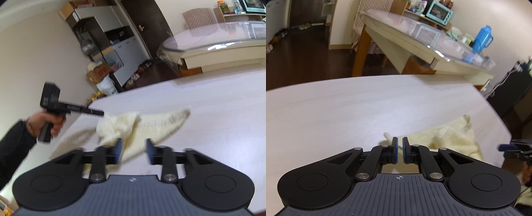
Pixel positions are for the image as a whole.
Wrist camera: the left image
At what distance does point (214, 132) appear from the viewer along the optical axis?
0.638 ft

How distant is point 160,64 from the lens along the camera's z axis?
2.844 meters

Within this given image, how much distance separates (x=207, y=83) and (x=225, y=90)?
70mm

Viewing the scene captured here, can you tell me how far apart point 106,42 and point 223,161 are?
2.697 metres

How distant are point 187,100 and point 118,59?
2394mm

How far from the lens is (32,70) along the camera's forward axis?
1293mm

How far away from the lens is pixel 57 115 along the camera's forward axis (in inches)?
12.49

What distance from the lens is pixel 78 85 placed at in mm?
1977

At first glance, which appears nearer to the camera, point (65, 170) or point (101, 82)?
point (65, 170)

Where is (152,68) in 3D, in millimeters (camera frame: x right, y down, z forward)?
(452, -1042, 2790)

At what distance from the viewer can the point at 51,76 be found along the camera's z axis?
1.574 m

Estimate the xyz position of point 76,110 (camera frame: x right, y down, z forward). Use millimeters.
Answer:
(-157, -7, 317)

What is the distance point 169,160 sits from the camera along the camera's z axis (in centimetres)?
7.4

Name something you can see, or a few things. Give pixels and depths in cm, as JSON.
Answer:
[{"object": "cardboard box", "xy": [98, 73], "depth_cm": 202.0}]

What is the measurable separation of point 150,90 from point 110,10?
3086 mm

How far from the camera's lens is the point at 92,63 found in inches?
82.02

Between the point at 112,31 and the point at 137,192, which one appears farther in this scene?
the point at 112,31

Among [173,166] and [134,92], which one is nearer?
[173,166]
